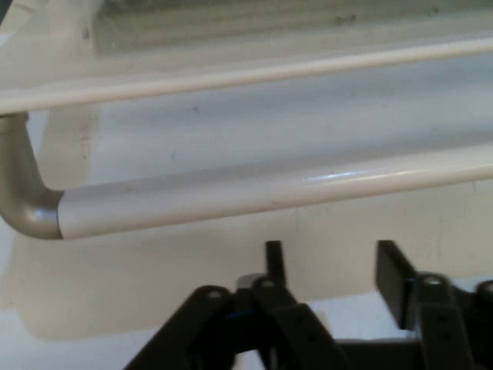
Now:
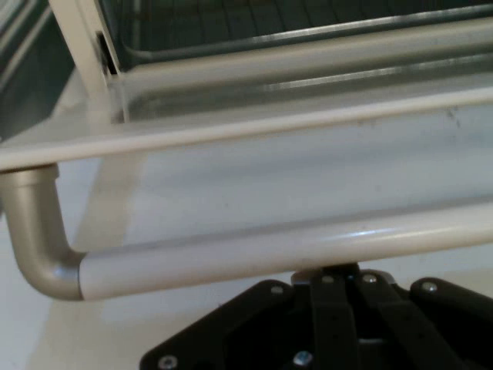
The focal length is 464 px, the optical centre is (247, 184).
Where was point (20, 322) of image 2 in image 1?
out of view
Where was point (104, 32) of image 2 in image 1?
out of view
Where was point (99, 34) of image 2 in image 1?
out of view
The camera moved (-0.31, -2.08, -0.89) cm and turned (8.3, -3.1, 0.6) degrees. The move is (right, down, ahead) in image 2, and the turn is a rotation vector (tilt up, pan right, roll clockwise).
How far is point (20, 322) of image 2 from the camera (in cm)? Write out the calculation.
Match in image 1: out of view, so can't triangulate
Estimated depth: about 30.0 cm
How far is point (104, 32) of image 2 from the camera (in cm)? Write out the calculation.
Match in image 1: out of view, so can't triangulate
Estimated depth: about 34.9 cm
